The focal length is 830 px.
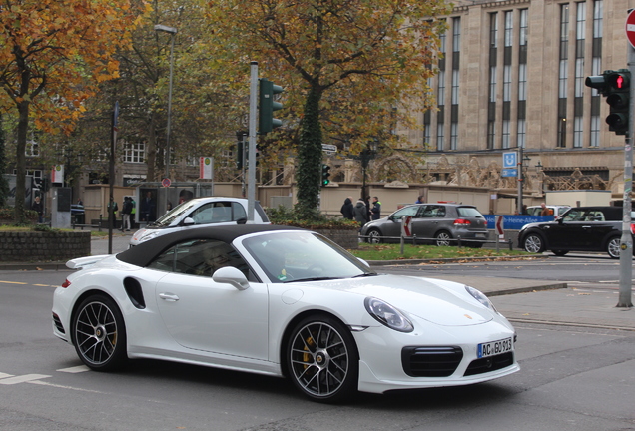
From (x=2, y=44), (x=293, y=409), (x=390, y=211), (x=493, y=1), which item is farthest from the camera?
(x=493, y=1)

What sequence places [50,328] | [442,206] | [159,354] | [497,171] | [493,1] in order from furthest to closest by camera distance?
[493,1] > [497,171] > [442,206] > [50,328] > [159,354]

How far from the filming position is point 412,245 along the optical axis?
28.6 m

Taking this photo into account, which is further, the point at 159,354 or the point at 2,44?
the point at 2,44

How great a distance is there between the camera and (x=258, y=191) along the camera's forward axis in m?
45.7

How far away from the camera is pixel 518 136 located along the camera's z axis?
67.8 m

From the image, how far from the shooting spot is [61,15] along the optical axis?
19297 millimetres

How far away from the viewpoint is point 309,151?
1046 inches

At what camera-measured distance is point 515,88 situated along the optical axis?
6825cm

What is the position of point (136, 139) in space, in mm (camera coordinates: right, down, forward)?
(-10768, -4538, 49500)

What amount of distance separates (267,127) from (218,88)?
24625mm

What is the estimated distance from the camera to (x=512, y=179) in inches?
2158

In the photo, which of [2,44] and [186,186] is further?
[186,186]

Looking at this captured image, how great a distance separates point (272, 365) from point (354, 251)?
59.0ft

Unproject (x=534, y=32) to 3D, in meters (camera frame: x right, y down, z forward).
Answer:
(17.17, -14.49, 65.88)

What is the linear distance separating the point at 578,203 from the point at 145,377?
39446 mm

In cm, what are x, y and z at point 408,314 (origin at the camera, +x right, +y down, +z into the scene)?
(65, 71, 596)

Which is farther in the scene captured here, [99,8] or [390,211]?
[390,211]

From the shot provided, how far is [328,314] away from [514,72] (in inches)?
2571

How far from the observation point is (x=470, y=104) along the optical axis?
2758 inches

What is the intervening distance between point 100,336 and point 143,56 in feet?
133

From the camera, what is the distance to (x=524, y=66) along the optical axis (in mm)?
67812

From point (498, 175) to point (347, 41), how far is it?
3179 centimetres
